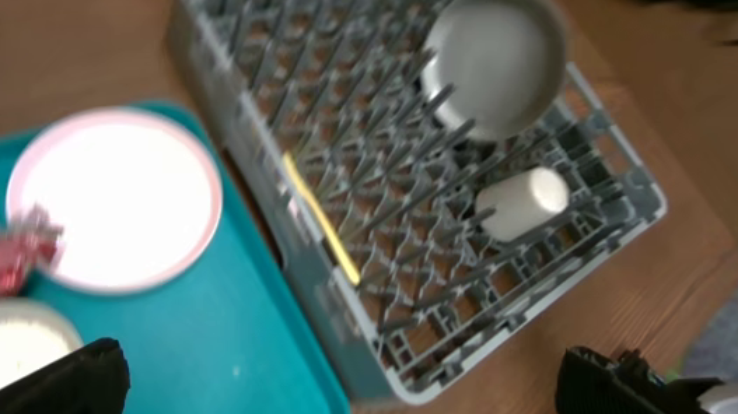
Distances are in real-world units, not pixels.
The segment joining pixel x=329, y=13 and pixel x=734, y=276 has a length of 81 centimeters.
Pixel x=639, y=400 has a depth from the camera of 7 centimeters.
Relative to the camera, pixel x=357, y=404 sits at a depth of 44 centimeters.
Pixel x=357, y=404 and pixel x=205, y=98 are 36 centimeters apart.
The z-distance from the camera to pixel x=734, y=276 is 81 centimeters.
Subtracting the depth of pixel x=205, y=98 from that of pixel x=329, y=13 gives 14 centimeters.
